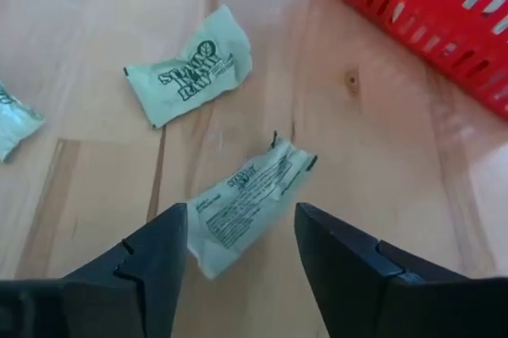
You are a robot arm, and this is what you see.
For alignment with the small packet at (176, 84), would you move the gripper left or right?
left
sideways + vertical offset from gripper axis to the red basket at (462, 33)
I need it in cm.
right: 9 cm and up: 6 cm
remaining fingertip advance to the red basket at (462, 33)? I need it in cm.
roughly 4 cm
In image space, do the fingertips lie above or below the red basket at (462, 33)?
below
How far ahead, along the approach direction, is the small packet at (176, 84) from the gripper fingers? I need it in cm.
roughly 4 cm
